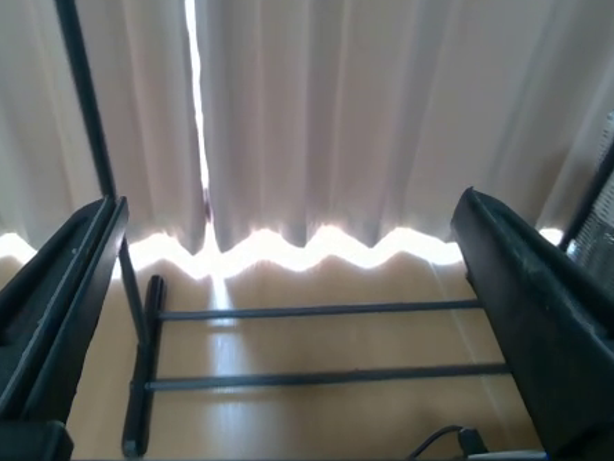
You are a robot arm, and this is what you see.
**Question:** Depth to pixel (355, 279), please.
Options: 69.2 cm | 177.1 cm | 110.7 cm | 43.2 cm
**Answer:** 110.7 cm

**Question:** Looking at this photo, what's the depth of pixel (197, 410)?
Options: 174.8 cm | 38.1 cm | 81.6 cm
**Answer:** 81.6 cm

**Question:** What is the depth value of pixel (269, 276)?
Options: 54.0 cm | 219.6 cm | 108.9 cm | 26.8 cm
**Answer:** 108.9 cm

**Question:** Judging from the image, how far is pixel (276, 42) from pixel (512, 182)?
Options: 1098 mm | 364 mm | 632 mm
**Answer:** 632 mm

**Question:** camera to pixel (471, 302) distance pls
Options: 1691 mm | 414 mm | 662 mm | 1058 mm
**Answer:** 1058 mm

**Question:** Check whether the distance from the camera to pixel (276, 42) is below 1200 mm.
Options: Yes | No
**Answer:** Yes

